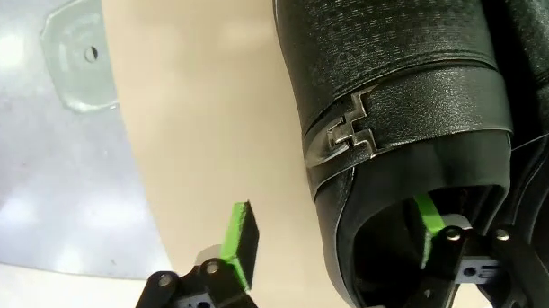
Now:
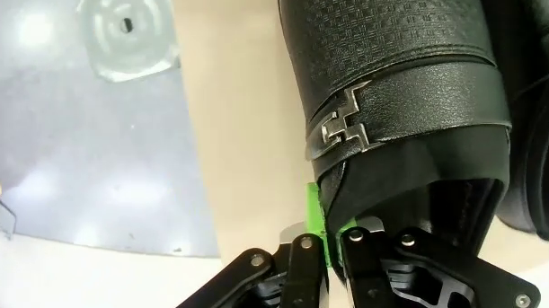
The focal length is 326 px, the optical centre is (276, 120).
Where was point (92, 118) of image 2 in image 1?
[65, 144]
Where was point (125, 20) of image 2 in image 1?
[91, 47]
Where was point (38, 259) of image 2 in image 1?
[21, 286]
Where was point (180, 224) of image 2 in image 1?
[159, 248]
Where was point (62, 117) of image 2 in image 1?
[35, 144]
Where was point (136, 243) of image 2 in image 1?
[117, 269]
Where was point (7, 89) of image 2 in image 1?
out of view
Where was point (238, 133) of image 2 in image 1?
[196, 196]
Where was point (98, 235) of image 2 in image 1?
[79, 262]
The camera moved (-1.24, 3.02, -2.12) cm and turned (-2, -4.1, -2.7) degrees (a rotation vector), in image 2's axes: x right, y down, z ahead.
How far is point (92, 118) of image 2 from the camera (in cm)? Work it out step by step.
In image 1: (65, 144)
Lens distortion: too large to triangulate
Depth ≈ 123.4 cm
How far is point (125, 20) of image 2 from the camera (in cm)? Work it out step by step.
In image 1: (91, 47)
Lens distortion: too large to triangulate
Depth ≈ 66.9 cm
